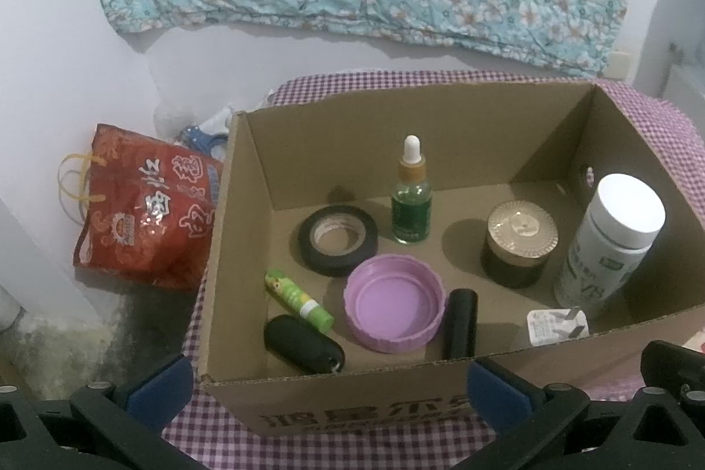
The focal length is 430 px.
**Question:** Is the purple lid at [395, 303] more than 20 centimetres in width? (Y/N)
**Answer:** N

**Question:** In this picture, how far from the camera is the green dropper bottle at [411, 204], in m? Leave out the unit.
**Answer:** 0.300

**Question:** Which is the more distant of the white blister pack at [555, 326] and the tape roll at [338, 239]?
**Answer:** tape roll

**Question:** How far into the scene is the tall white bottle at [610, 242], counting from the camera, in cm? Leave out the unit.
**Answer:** 21.5

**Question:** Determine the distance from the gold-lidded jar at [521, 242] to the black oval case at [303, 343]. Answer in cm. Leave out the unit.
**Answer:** 16.5

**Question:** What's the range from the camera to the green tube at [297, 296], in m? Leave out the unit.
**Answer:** 0.298

